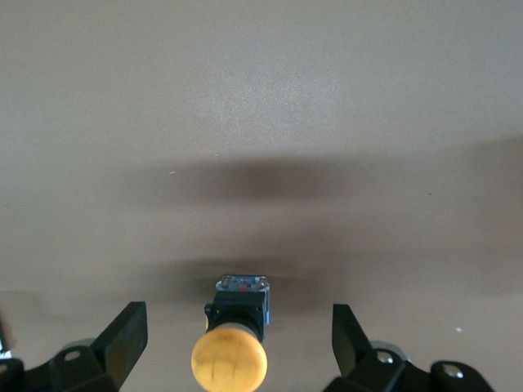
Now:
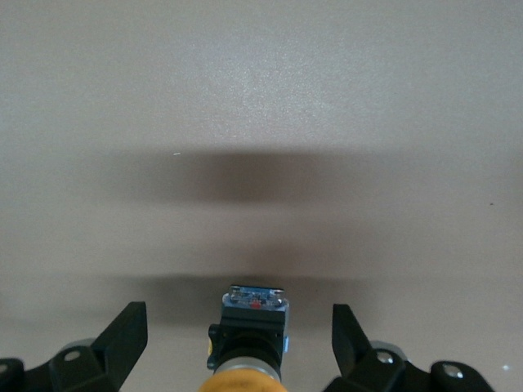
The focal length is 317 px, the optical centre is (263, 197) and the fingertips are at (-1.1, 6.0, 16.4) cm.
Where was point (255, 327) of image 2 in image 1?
[241, 304]
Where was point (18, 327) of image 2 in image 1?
[56, 322]
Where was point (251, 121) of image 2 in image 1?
[244, 135]
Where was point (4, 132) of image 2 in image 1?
[31, 157]
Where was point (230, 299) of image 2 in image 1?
[222, 285]
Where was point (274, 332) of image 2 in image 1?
[255, 307]
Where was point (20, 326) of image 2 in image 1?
[57, 320]
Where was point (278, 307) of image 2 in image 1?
[260, 289]
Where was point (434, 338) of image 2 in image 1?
[397, 308]
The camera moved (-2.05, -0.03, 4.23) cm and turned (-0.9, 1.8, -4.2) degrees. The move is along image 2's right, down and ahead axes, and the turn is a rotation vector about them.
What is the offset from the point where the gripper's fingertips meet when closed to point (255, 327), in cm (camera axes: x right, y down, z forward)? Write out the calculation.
Match in image 1: (241, 304)
Lens distortion: small
Corrected for the turn = (241, 304) rotated by (0.9, -1.8, 4.2) degrees = (224, 297)
Shift in x = 224 − 255 = -31 px
Pixels from centre = 224 − 263 = -39 px
Depth = (focal length × move right − pixels from centre × move ahead) / shift = (317 × (-2.05) − (-39) × 4.23) / (-31) = (-649.85 − (-164.97)) / (-31) = -484.88 / (-31) = 15.6 cm
Right of the camera = (x − centre x) × depth / focal length = (255 − 263) × 15.6 / 317 = -0.4 cm
Down from the camera = (y − centre y) × depth / focal length = (327 − 197) × 15.6 / 317 = 6.4 cm
Offset = (right, down, depth) − fingertips = (-0.4, 6.4, 15.6) − (-1.1, 6.0, 16.4) = (0.7, 0.4, -0.8) cm
Between the fingers? yes
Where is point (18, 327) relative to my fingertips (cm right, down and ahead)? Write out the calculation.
Match in image 1: (56, 322)
Lens distortion: small
Corrected for the turn = (56, 322) rotated by (0.9, -1.8, 4.2) degrees = (34, 303)
Shift in y = 303 − 327 = -24 px
Pixels from centre = 303 − 197 = 106 px
Depth = (focal length × move down − pixels from centre × move ahead) / shift = (317 × (-0.03) − 106 × 4.23) / (-24) = (-9.51 − 448.38) / (-24) = -457.89 / (-24) = 19.1 cm
Right of the camera ≈ -14.9 cm
Down from the camera ≈ 8.0 cm
Offset = (right, down, depth) − fingertips = (-14.9, 8.0, 19.1) − (-1.1, 6.0, 16.4) = (-13.8, 2.0, 2.7) cm
Between the fingers? no
